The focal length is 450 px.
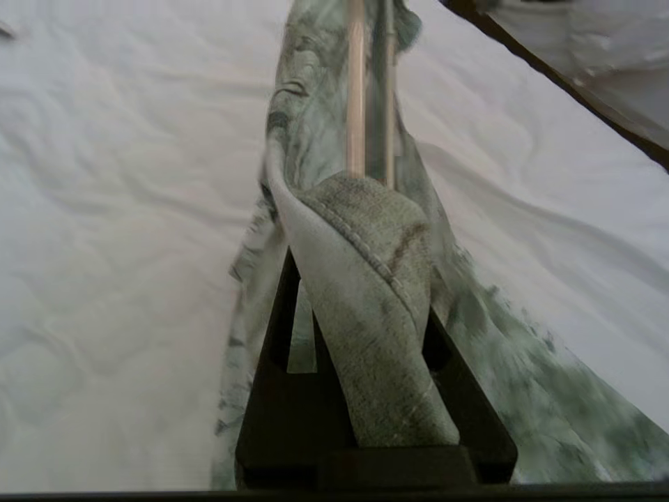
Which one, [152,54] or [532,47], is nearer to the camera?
[152,54]

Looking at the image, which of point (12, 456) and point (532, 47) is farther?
point (532, 47)

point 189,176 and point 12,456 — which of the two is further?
point 189,176

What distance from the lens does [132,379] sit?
33.8 cm

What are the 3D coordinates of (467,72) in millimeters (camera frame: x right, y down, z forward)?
(153, -208, 544)

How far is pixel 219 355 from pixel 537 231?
1.051ft

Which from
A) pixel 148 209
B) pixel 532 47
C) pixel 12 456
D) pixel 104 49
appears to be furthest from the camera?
pixel 532 47

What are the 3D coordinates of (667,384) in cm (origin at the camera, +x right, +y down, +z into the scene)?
(28.1, 11.3, 40.4)

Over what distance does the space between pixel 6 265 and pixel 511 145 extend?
504mm

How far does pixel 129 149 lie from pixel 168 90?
0.087 m

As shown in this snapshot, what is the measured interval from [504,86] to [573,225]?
18.6cm

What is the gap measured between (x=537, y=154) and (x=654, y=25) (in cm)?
60.6

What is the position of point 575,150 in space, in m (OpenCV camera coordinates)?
(0.257, -0.107, 0.507)

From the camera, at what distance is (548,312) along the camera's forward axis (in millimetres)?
416

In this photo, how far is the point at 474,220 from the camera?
451 mm

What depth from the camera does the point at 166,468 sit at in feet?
1.016

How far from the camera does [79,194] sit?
16.34 inches

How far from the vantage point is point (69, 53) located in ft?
1.625

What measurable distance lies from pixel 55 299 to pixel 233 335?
0.155 m

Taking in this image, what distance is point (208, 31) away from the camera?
1.741 feet

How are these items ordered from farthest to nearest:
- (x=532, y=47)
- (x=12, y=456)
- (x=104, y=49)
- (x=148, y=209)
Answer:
(x=532, y=47) → (x=104, y=49) → (x=148, y=209) → (x=12, y=456)

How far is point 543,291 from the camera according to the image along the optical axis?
1.396ft

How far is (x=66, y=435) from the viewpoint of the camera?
0.315 meters
